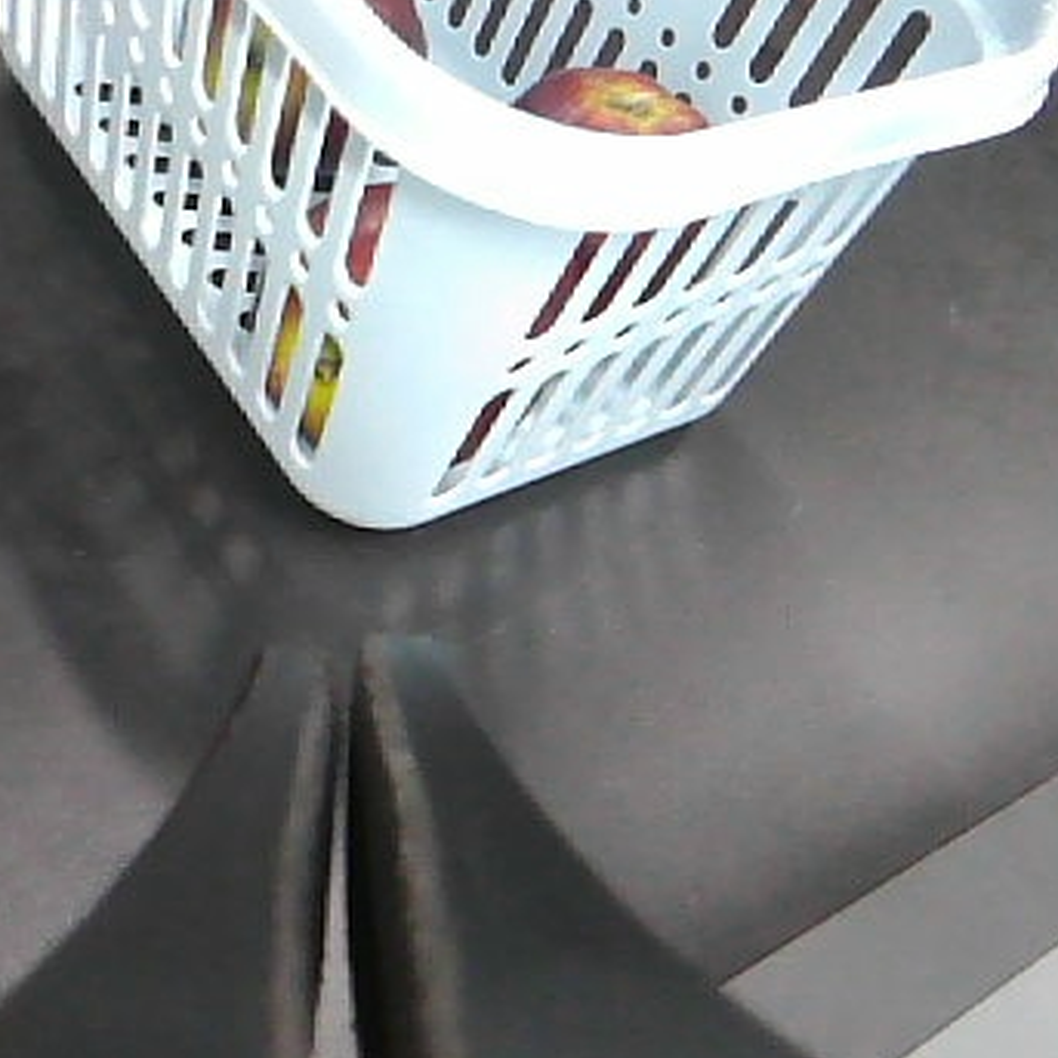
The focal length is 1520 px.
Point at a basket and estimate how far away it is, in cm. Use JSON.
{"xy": [448, 294], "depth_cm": 31.6}
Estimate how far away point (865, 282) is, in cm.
52.5
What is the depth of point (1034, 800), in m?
0.39
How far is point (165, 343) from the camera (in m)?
0.42
